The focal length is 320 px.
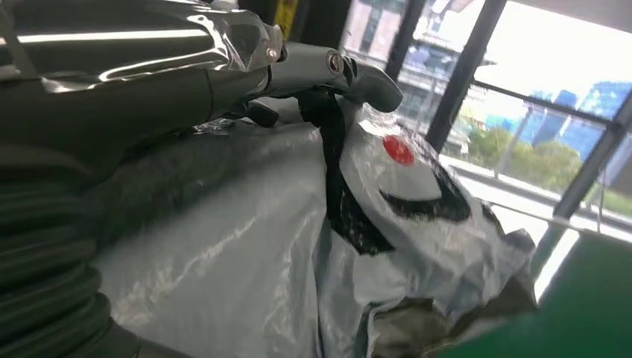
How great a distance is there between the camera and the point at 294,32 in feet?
1.294

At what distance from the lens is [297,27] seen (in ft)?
1.284

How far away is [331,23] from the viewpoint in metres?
0.388

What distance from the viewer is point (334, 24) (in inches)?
15.26
